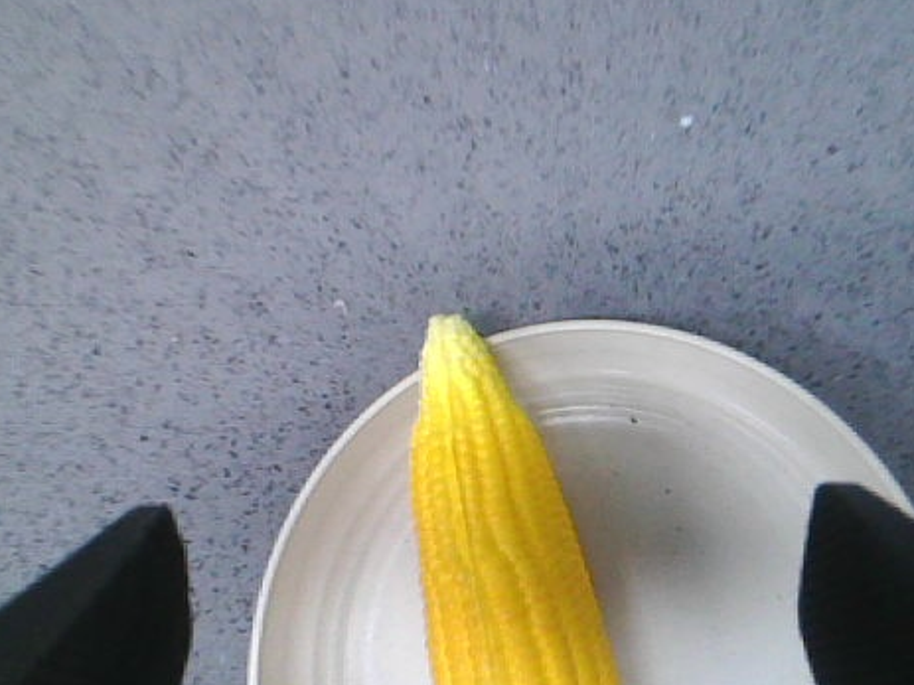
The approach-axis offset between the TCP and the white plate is 160mm.
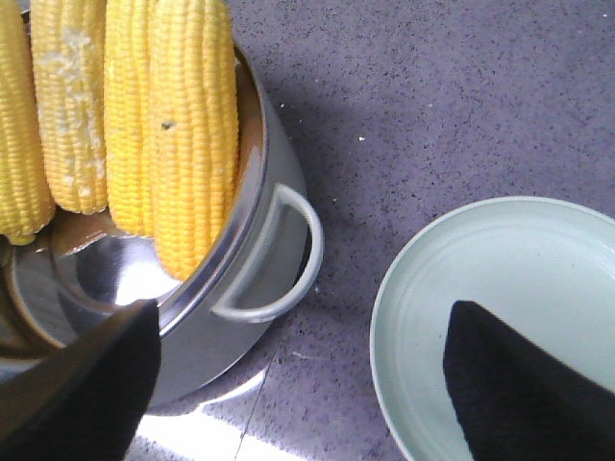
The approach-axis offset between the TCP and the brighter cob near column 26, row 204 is 191mm.
